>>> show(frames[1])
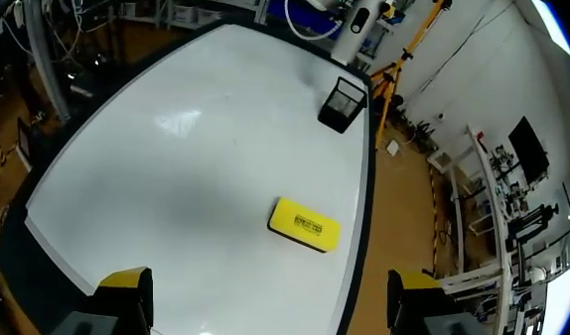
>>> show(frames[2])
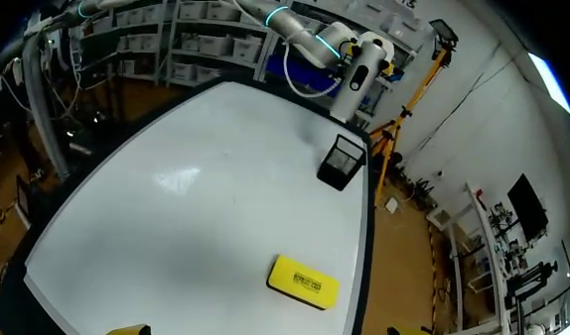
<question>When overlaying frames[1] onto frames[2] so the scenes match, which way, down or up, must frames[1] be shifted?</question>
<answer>down</answer>
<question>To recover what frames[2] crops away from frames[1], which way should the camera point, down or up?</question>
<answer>down</answer>
